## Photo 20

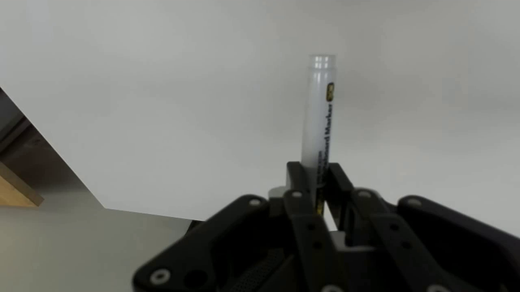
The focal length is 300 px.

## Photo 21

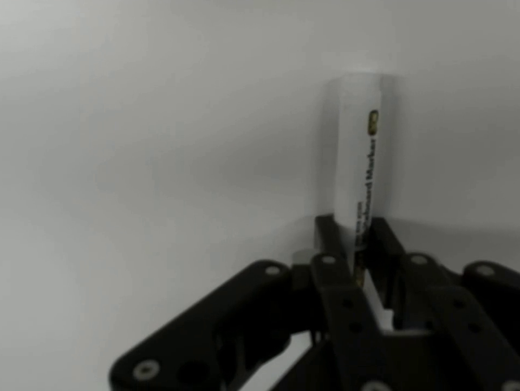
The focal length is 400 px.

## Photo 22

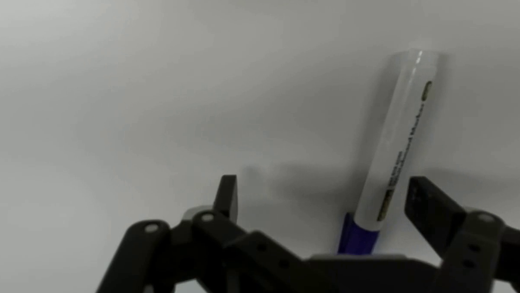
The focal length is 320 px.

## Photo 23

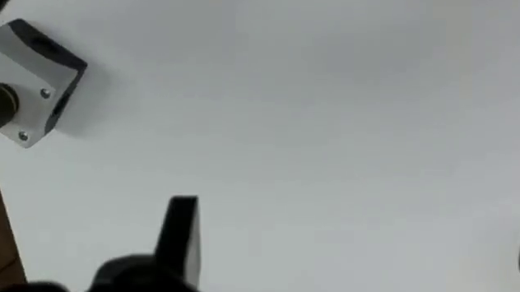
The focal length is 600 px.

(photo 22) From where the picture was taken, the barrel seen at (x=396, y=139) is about 15 cm away.
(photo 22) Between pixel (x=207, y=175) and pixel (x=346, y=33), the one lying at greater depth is pixel (x=207, y=175).
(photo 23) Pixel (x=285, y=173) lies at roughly 55 cm from the camera.
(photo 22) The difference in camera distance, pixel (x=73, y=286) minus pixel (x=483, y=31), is 10 cm.
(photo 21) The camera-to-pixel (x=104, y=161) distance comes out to 18 cm.
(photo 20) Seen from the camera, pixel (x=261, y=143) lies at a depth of 42 cm.
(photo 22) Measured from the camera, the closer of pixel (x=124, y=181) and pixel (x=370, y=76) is pixel (x=370, y=76).
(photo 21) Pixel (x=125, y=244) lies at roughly 20 cm from the camera.
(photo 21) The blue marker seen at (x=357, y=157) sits 15 cm from the camera.
